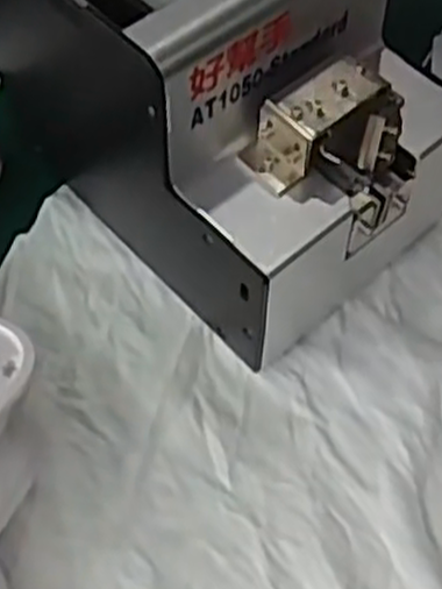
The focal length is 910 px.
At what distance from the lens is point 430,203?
428 mm

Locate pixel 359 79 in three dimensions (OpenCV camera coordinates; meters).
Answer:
(0.054, -0.083, 0.346)

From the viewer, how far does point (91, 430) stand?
386 millimetres

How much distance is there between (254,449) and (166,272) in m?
0.09

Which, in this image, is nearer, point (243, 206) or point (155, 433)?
point (243, 206)

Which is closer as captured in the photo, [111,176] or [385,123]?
[385,123]

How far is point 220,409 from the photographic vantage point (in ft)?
1.28

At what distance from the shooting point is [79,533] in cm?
36.3

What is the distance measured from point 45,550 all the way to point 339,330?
151 mm

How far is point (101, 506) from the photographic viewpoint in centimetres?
36.9

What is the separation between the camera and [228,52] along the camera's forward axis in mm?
314

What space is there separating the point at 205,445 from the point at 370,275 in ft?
0.36

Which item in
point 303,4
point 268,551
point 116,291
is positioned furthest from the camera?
point 116,291

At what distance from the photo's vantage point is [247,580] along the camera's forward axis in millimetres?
357

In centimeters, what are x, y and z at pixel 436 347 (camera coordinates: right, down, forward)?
(9.3, 2.2, 40.1)

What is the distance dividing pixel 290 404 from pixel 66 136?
0.16 meters

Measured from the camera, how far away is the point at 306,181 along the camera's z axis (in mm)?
351

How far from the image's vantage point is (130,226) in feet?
1.40

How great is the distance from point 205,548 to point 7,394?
10.1 cm

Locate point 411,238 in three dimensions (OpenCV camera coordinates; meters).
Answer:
(0.091, -0.027, 0.435)

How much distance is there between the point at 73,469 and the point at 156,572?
5.2cm

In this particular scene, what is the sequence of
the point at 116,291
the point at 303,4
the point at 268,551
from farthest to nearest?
1. the point at 116,291
2. the point at 268,551
3. the point at 303,4

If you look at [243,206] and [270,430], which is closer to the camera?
[243,206]
